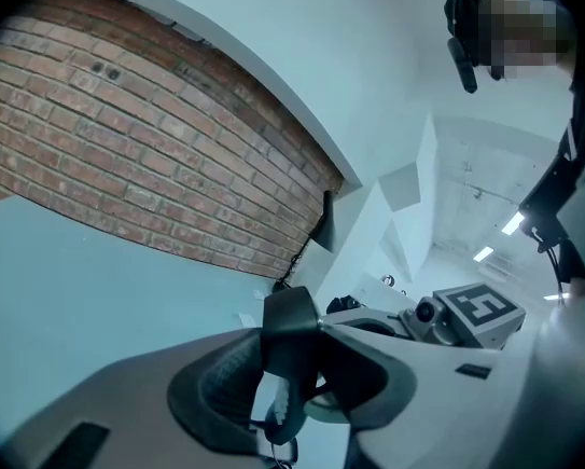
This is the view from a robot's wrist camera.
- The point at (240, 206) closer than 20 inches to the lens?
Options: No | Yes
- No
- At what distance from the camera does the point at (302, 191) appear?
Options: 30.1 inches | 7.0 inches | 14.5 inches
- 30.1 inches
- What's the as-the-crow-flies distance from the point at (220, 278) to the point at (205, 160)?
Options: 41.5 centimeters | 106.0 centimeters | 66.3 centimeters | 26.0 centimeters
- 41.5 centimeters
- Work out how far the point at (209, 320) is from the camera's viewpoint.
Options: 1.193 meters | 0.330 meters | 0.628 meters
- 0.330 meters
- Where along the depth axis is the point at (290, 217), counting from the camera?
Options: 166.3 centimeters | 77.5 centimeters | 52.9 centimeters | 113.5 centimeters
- 77.5 centimeters
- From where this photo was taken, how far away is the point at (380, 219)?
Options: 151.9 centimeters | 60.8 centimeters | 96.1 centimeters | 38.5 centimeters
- 96.1 centimeters
